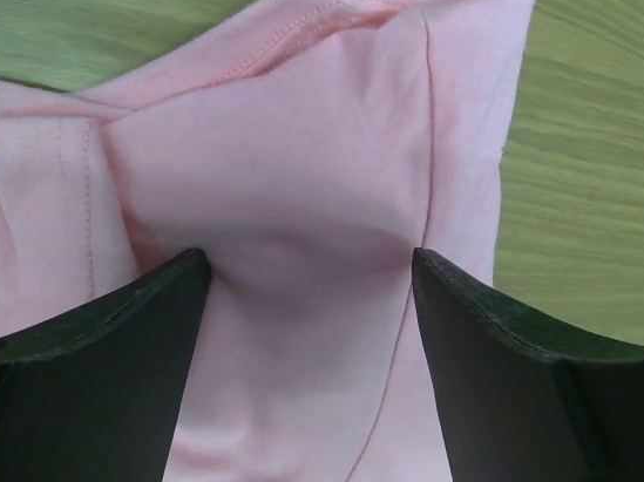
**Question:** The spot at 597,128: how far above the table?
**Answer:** About 0.000 m.

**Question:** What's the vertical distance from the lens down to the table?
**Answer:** About 0.152 m.

